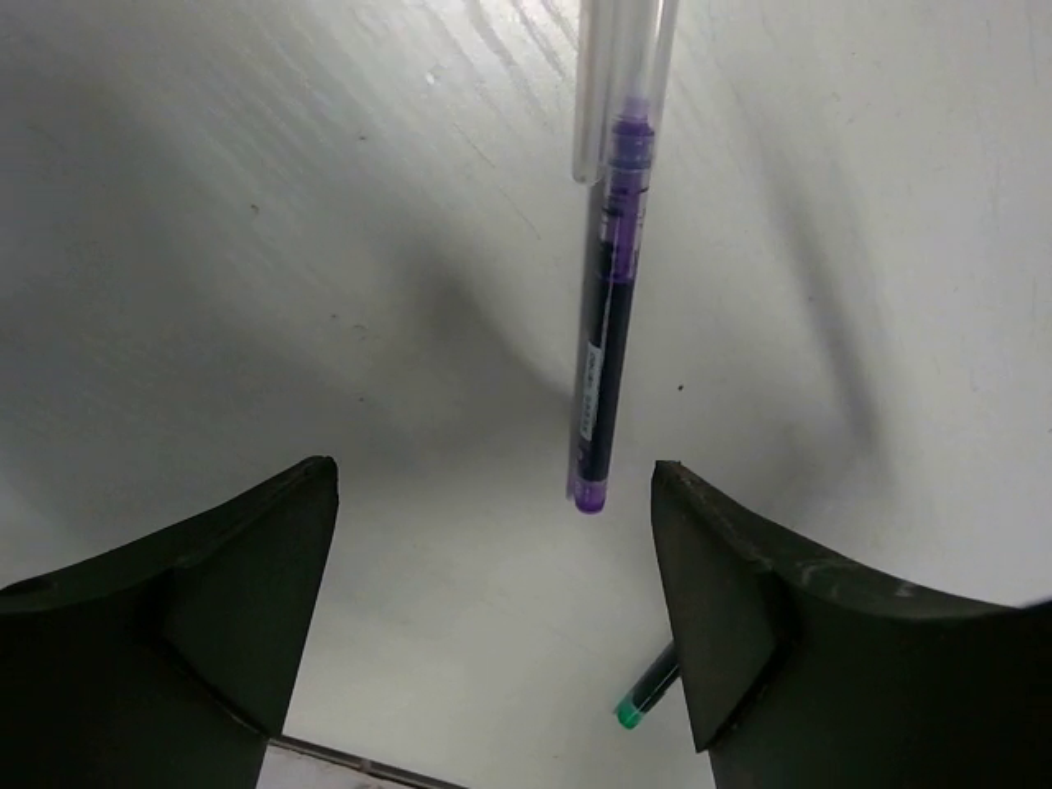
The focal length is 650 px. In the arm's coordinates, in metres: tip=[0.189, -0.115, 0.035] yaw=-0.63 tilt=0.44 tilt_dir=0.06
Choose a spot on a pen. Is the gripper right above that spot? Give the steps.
Pen: pixel (627, 33)
Where the gripper would land: (461, 414)
Offset right in the picture ~ 0.038 m
Offset up in the picture ~ 0.086 m
Picture right, in the arm's axes = (cos(yaw), sin(yaw)) = (cos(-0.63), sin(-0.63)) = (0.808, -0.589)
Picture up, in the arm's axes = (-sin(yaw), cos(yaw)) = (0.589, 0.808)
Move = offset right * picture right + offset up * picture up = 0.038 * (0.808, -0.589) + 0.086 * (0.589, 0.808) = (0.081, 0.047) m
Goal = tip + move = (0.189, -0.115) + (0.081, 0.047) = (0.270, -0.068) m
Distance to move = sqrt(0.081**2 + 0.047**2) = 0.094 m
Lined up (within 0.02 m)? 0.094 >= 0.02, so no
